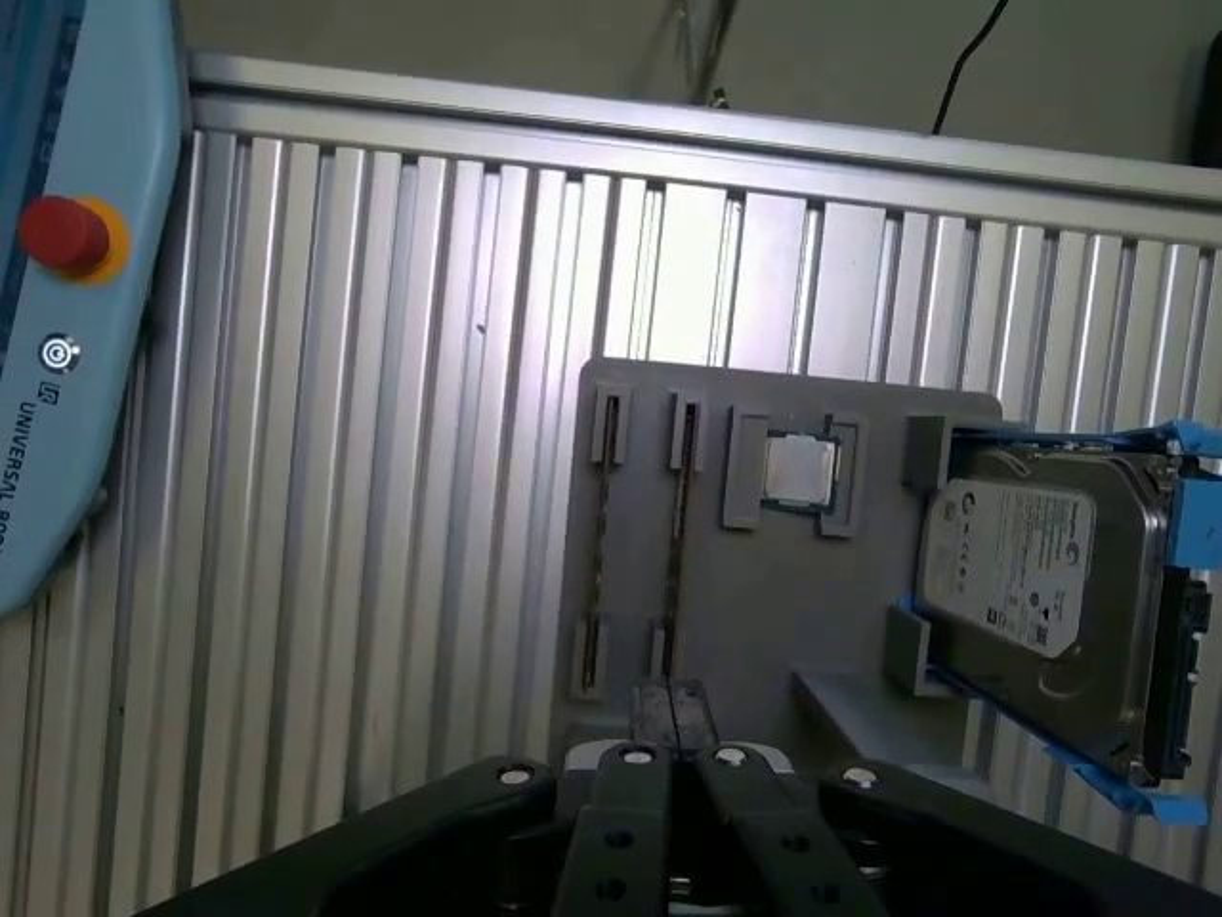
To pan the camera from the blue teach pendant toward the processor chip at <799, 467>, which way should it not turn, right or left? left
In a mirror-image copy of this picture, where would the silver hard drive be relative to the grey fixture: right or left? left
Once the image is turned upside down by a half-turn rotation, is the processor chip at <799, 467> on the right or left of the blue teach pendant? left
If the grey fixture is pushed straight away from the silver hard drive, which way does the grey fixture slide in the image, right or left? left
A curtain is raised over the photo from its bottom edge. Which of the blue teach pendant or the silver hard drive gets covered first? the silver hard drive
